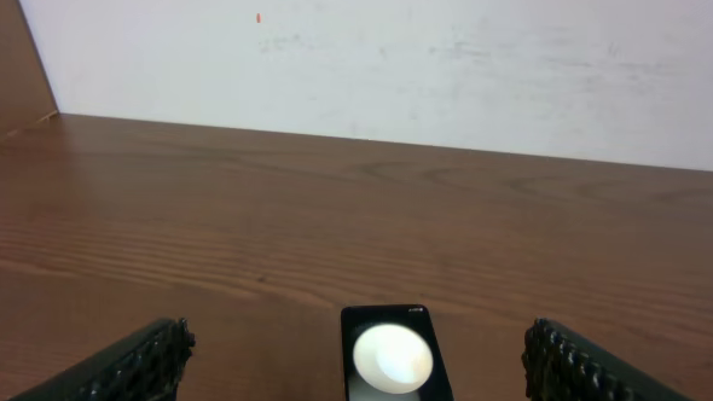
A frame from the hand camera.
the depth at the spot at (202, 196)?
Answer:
456 mm.
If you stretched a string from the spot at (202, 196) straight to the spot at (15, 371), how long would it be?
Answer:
236 mm.
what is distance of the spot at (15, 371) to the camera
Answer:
257 mm.
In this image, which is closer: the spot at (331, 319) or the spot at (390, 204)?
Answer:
The spot at (331, 319).
